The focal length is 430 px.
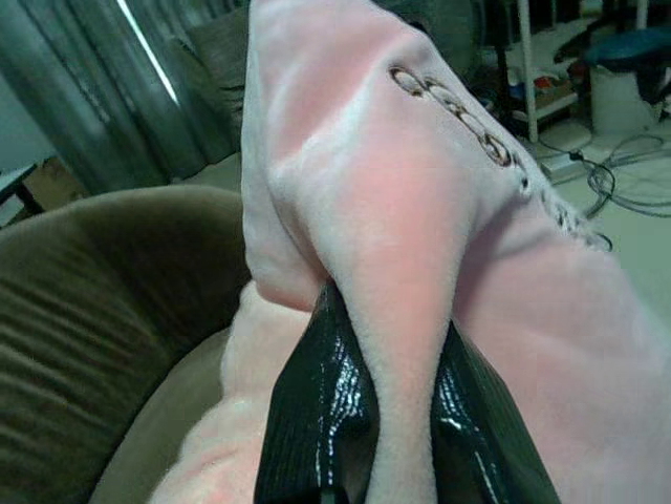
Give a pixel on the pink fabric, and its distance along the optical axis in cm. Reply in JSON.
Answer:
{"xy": [420, 209], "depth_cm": 7.7}

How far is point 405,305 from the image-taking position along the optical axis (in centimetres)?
6.6

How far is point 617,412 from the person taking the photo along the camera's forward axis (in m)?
0.107

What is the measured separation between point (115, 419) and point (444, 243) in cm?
83.5

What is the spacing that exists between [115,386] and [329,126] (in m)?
0.802

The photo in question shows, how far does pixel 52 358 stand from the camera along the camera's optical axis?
0.694 meters

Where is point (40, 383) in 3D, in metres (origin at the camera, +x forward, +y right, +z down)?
(0.667, -0.461, 0.206)

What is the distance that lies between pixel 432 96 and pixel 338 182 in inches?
1.95

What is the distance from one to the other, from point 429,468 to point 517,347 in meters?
0.058

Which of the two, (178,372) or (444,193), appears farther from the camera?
(178,372)

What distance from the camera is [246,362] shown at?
0.126 meters

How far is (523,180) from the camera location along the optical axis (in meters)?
0.127

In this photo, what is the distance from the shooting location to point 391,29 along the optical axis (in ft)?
0.415

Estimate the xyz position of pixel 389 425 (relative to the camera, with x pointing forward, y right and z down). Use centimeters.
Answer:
(6.1, 0.8, 2.5)

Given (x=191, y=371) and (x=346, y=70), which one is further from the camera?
(x=191, y=371)

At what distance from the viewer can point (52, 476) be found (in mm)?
637

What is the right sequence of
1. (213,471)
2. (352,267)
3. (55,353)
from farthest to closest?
1. (55,353)
2. (213,471)
3. (352,267)

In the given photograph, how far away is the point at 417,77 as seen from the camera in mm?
121
